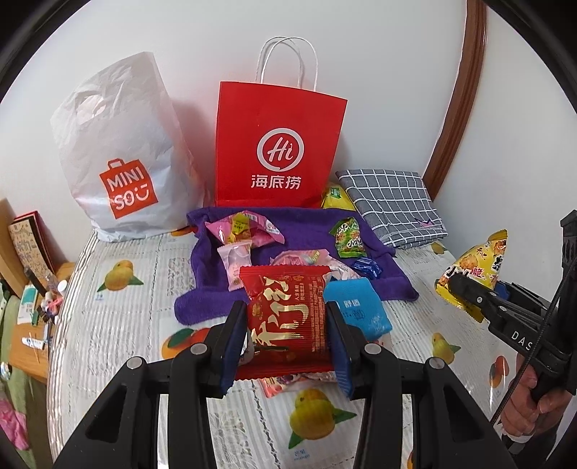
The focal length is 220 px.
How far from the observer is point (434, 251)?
49.3 cm

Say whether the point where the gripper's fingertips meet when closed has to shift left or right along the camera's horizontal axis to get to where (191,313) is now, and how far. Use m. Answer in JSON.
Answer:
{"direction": "left", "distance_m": 0.116}

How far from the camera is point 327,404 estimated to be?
20.8 centimetres

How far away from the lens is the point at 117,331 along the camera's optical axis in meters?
0.221

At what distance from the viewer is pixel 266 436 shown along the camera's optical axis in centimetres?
17.1

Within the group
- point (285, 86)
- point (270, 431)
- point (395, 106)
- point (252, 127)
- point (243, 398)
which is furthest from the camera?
point (395, 106)

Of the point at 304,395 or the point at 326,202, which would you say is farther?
the point at 326,202

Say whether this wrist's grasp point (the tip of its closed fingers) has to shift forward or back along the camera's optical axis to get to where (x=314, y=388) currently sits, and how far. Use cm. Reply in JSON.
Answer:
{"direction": "forward", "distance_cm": 9.3}

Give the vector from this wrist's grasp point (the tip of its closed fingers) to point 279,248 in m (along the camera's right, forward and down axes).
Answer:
(-0.007, 0.265, -0.039)

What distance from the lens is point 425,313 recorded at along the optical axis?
0.331 meters

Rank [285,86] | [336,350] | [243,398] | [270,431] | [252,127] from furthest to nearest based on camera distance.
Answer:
[285,86] > [252,127] > [243,398] > [270,431] > [336,350]

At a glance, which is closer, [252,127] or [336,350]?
[336,350]

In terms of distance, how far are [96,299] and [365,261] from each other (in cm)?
46.0

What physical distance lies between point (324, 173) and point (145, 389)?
1.426 ft

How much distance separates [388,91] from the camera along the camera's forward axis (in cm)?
41.2

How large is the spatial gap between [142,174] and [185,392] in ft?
1.112

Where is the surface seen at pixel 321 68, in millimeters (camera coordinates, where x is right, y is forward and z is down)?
(79, 349, -387)

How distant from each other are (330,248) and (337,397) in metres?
0.271

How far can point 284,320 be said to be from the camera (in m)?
0.099

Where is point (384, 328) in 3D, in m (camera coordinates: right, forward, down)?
(0.122, 0.238, 0.094)

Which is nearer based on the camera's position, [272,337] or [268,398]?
[272,337]

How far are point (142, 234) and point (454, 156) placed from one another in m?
0.906

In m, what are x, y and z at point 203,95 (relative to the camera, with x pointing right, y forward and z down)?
(-0.157, 0.334, -0.301)

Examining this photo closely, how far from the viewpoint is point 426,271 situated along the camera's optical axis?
42.1 centimetres

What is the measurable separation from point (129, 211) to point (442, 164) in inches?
34.42

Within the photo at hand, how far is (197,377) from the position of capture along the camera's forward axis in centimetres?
6.0

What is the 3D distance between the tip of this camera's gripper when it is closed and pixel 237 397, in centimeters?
15.4
